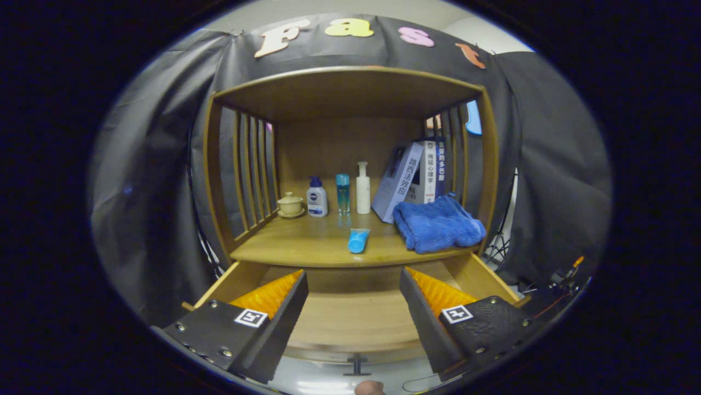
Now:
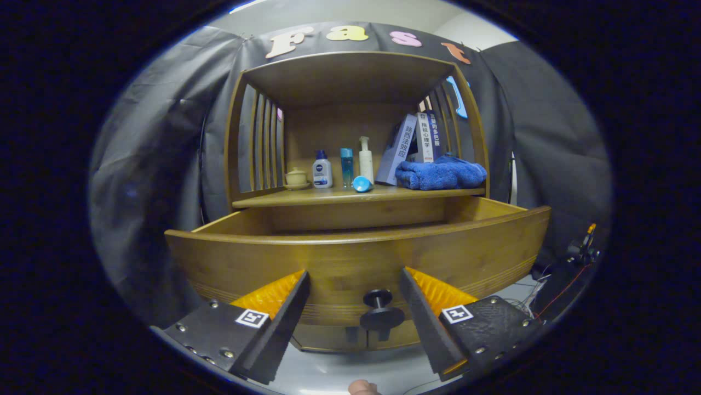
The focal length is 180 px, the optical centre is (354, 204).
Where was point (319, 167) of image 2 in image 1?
[313, 195]
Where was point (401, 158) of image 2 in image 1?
[401, 196]
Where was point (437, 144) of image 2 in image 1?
[441, 178]
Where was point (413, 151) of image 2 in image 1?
[415, 183]
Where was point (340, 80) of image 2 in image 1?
[337, 98]
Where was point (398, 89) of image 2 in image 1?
[406, 107]
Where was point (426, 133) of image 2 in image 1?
[432, 166]
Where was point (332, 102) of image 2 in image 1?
[328, 116]
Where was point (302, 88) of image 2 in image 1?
[292, 105]
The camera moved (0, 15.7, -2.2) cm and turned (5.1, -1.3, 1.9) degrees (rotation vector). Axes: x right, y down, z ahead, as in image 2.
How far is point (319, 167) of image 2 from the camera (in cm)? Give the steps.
Match in image 1: (313, 195)
Lens distortion: too large to triangulate
Estimated depth: about 55.1 cm
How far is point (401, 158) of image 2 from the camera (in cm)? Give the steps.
Match in image 1: (401, 196)
Lens distortion: too large to triangulate
Estimated depth: about 47.6 cm
